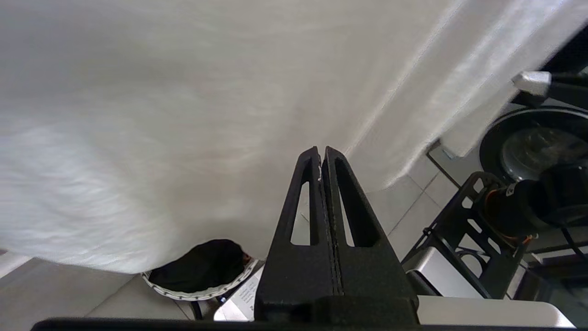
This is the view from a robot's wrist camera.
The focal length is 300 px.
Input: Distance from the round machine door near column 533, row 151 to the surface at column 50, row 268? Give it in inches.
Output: About 74.0 in
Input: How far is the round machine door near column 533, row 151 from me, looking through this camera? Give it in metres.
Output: About 1.268 m
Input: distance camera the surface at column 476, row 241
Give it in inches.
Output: About 19.2 in
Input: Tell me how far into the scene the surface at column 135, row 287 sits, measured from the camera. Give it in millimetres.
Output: About 1021 mm
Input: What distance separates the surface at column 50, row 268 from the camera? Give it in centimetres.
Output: About 97.8 cm
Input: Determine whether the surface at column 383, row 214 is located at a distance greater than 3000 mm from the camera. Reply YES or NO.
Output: NO
